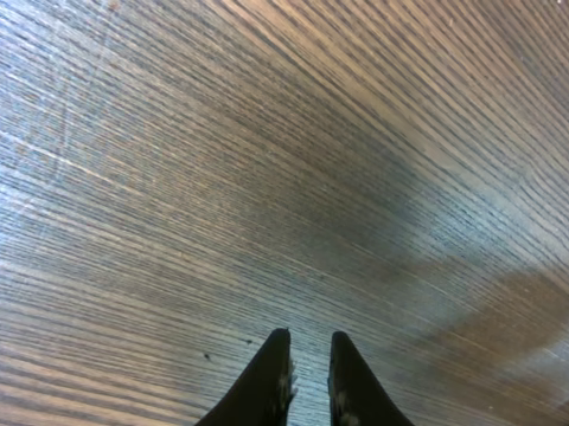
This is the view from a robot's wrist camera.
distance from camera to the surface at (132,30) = 10.0 cm
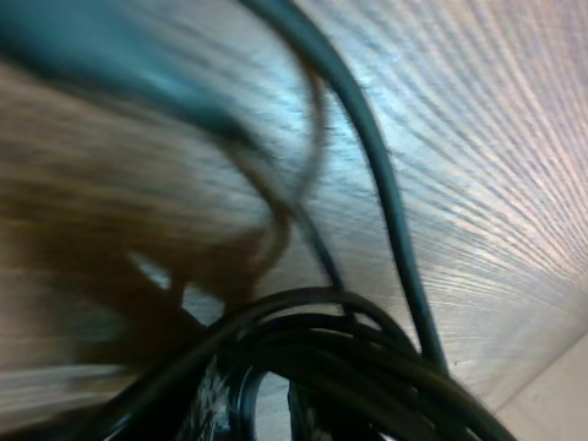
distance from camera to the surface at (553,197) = 17.2 cm
